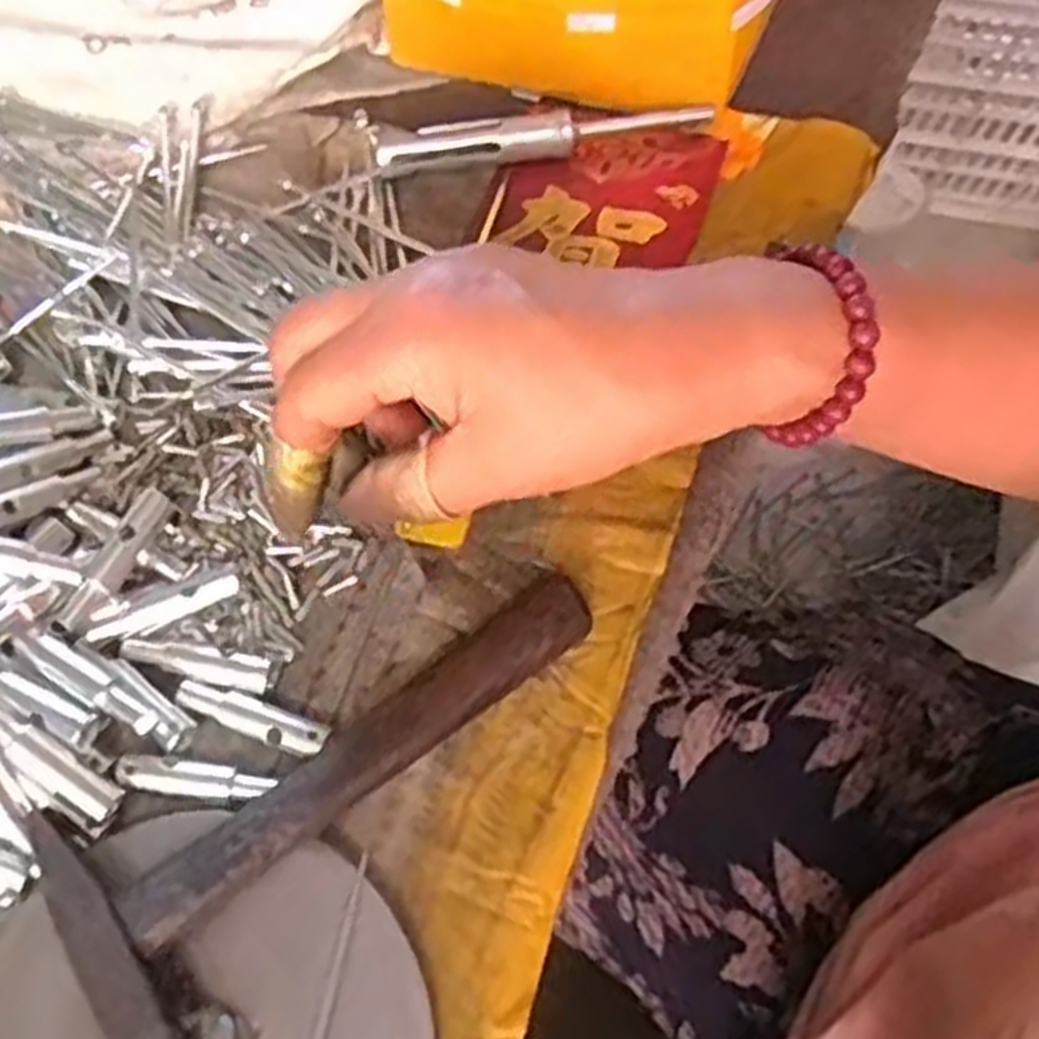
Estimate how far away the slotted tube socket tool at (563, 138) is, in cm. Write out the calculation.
Edges: (375, 158), (714, 113)
Actual size parallel to the image plane: about 14.1 cm
Apparent size = sqrt((714 - 375)^2 + (158 - 113)^2) = 342 px
Focal length: about 1060 px
Depth = focal length * actual size / apparent size = 1060 * 14.1 / 342 = 43.7 cm
